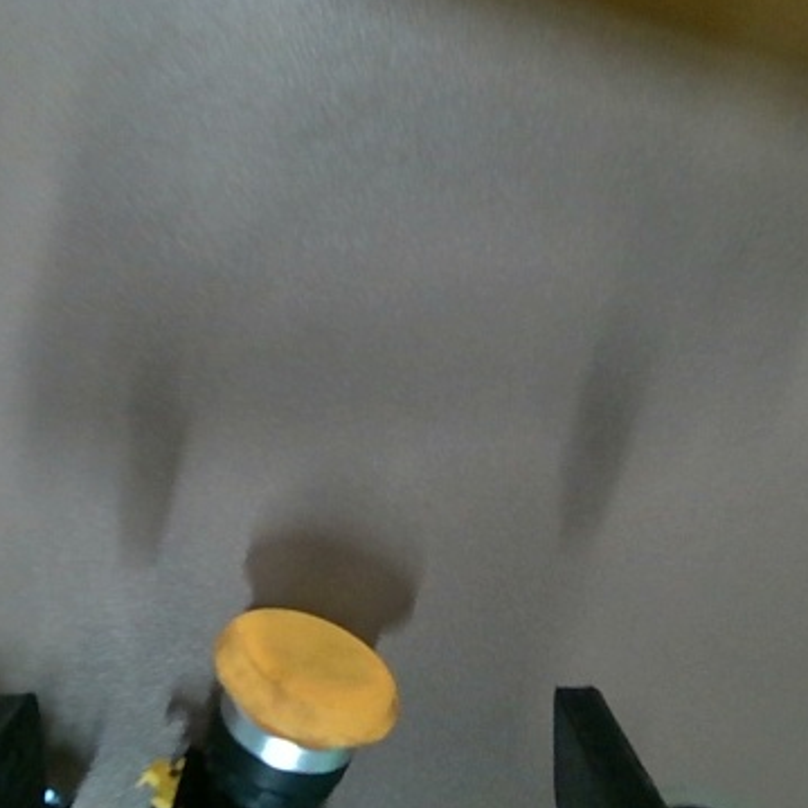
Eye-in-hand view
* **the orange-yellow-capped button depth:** 6.5 inches
